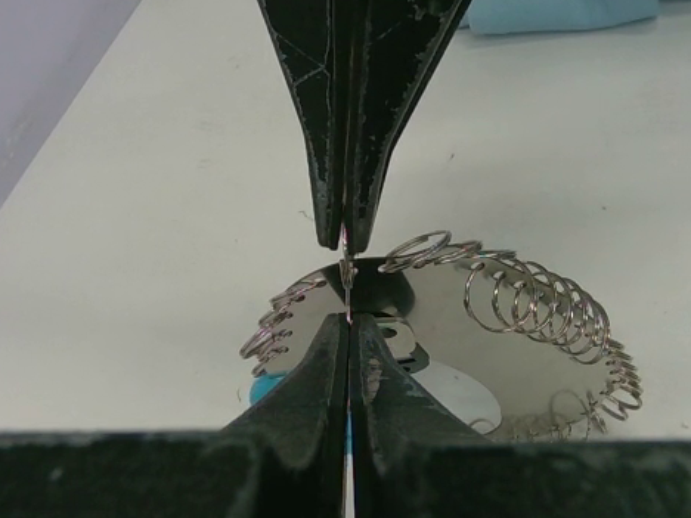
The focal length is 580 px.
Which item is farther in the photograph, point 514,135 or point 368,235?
point 514,135

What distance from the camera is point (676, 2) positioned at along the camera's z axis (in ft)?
1.27

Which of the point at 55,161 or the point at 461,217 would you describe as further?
the point at 55,161

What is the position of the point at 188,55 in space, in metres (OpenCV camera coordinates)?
(-0.173, -0.224, 0.633)

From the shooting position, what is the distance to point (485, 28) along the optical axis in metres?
0.43

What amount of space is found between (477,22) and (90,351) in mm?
383

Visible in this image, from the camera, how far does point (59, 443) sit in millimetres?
34

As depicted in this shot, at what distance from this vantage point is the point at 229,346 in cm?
38.2

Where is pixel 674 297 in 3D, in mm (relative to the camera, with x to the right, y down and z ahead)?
(164, 19, 283)

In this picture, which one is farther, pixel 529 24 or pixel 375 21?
pixel 529 24

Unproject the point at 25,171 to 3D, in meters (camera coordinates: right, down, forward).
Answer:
(-0.357, -0.098, 0.646)

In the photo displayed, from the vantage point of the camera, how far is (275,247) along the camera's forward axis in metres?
0.41

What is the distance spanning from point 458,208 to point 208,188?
8.79 inches

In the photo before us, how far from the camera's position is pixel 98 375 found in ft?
1.37

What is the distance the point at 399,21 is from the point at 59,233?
521mm

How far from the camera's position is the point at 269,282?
1.311 ft

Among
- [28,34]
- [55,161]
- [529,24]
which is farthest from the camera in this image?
[28,34]

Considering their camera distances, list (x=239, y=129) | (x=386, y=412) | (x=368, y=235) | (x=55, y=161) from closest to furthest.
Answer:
(x=386, y=412) → (x=368, y=235) → (x=239, y=129) → (x=55, y=161)

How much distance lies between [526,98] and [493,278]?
10.70 inches

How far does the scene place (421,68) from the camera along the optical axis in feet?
0.36

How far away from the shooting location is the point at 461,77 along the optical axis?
43.3 cm

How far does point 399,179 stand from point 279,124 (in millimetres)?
144

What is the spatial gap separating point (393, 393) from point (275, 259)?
1.057 ft
